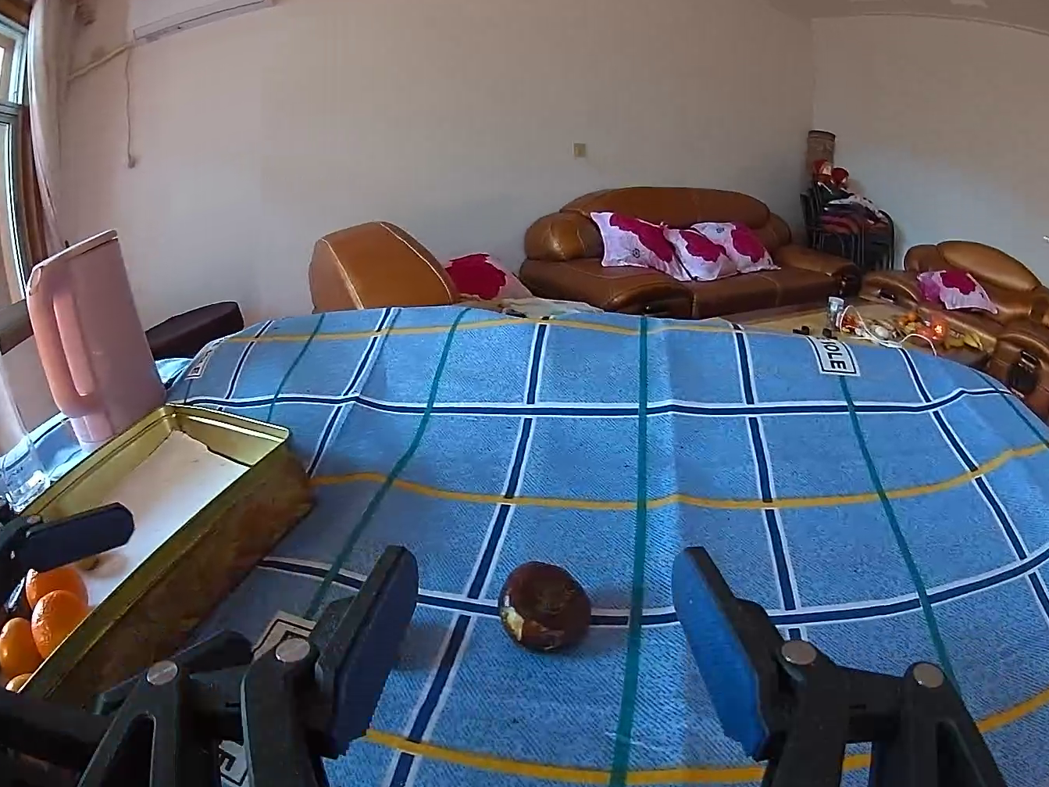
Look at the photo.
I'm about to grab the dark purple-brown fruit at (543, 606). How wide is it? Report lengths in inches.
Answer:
Somewhere near 1.5 in.
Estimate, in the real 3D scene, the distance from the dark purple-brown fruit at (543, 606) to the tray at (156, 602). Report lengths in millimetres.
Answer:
Roughly 194 mm.
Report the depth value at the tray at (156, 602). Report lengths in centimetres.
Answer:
Estimated at 17.0 cm.
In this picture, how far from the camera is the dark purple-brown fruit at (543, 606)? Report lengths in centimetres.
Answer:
About 18.8 cm.
